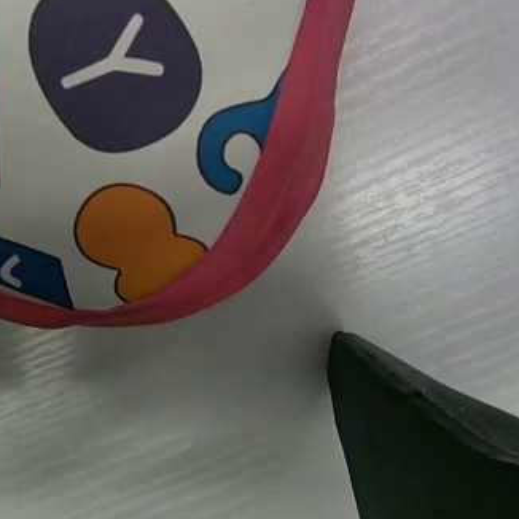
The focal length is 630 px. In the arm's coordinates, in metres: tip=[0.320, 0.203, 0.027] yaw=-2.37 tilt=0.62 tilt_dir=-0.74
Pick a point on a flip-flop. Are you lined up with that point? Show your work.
Flip-flop: pixel (99, 64)
Spot straight below the gripper: (147, 351)
Error right in the image ≈ -0.002 m
Error up in the image ≈ 0.062 m
Image right, in the arm's axes = (cos(yaw), sin(yaw)) = (cos(-2.37), sin(-2.37)) = (-0.717, -0.697)
Image up, in the arm's axes = (-sin(yaw), cos(yaw)) = (0.697, -0.717)
Move = error right × image right + error up × image up = -0.002 × (-0.717, -0.697) + 0.062 × (0.697, -0.717) = (0.045, -0.043) m
Target = tip + move = (0.320, 0.203) + (0.045, -0.043) = (0.365, 0.160) m
Distance to move = √(0.045² + (-0.043)²) = 0.062 m
Lined up (within 0.02 m)? 0.062 ≥ 0.02, so no
